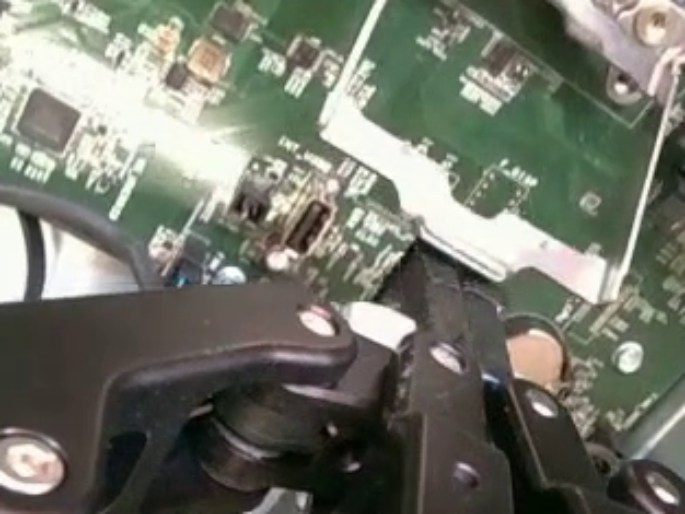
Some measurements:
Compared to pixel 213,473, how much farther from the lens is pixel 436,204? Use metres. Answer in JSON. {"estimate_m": 0.092}
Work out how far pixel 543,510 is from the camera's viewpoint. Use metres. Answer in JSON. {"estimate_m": 0.100}
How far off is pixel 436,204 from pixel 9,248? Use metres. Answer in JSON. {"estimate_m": 0.106}
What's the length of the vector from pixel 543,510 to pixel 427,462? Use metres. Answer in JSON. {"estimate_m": 0.021}
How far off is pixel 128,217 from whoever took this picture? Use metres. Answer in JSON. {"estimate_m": 0.202}
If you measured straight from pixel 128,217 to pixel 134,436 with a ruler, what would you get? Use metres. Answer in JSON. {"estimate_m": 0.115}
